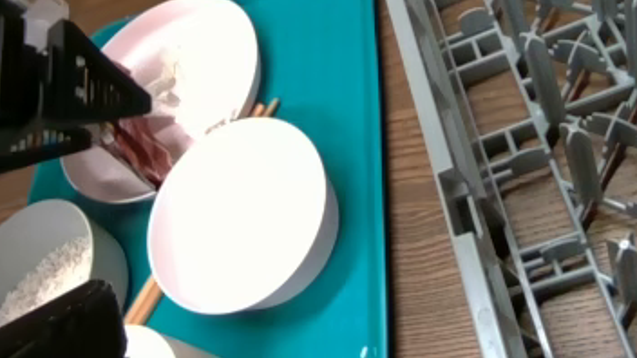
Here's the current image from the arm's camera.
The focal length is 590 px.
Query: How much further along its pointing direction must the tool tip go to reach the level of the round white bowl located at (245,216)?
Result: 0.24 m
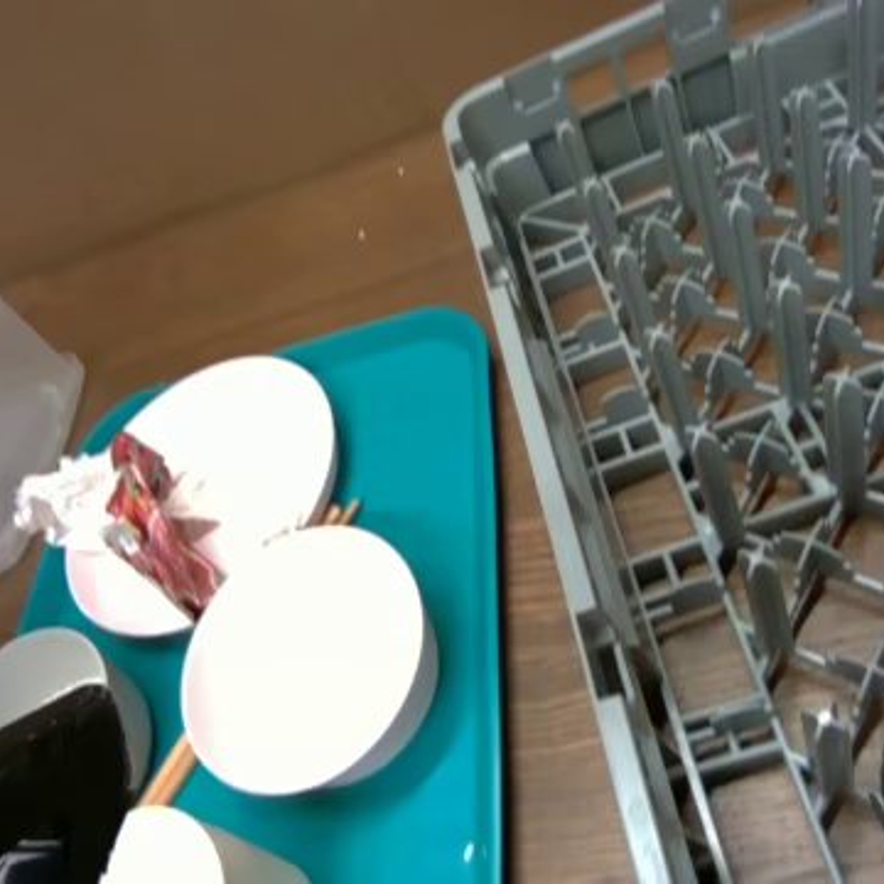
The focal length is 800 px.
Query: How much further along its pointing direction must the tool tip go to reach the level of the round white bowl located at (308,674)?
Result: 0.23 m
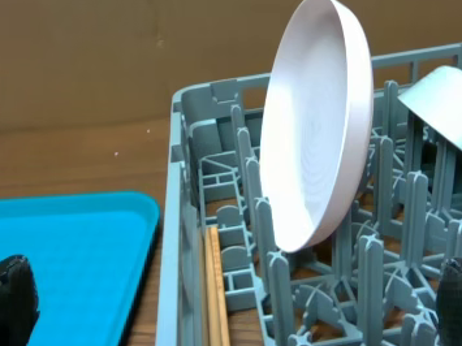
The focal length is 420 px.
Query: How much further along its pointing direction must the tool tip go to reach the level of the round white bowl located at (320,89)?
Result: 0.24 m
